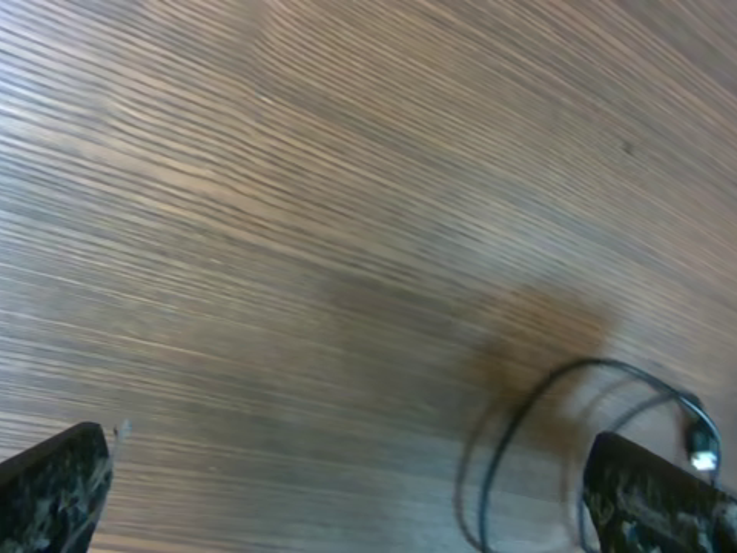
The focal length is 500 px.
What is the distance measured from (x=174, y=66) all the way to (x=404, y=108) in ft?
0.283

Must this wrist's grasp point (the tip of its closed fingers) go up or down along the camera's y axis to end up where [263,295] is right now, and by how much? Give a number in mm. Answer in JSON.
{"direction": "up", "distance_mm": 27}

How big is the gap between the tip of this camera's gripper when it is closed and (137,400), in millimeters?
116

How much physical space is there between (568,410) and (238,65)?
0.223 meters

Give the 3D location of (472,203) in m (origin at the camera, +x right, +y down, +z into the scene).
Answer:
(0.045, -0.031, 0.217)

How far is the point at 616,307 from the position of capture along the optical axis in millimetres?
258

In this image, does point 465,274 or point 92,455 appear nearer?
point 92,455

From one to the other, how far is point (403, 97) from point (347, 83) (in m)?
0.023

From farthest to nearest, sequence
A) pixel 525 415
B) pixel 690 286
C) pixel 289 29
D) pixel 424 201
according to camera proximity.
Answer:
pixel 690 286, pixel 525 415, pixel 424 201, pixel 289 29

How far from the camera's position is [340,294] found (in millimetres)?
201

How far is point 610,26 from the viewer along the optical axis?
0.229 metres

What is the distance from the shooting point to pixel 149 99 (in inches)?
6.47

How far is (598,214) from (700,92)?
0.284ft

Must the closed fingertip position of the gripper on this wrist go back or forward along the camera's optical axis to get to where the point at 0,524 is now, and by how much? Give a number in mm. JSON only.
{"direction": "back", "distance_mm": 30}

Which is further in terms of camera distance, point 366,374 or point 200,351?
point 366,374

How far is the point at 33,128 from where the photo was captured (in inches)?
6.04

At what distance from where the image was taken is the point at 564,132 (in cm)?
22.8

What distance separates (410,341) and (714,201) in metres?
0.190

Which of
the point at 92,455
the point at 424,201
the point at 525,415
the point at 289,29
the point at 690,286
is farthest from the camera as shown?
the point at 690,286

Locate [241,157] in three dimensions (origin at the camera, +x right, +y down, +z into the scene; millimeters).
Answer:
(-46, -43, 178)

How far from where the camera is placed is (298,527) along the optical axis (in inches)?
8.32

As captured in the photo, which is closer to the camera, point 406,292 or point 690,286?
point 406,292

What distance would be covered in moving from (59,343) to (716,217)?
0.319 m

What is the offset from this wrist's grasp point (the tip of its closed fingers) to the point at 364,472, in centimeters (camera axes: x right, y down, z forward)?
(0.2, 5.2, 12.4)

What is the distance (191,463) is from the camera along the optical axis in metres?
0.189

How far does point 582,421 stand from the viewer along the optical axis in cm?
26.3

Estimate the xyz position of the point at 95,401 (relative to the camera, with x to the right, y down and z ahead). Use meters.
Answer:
(-0.097, 0.045, 0.173)
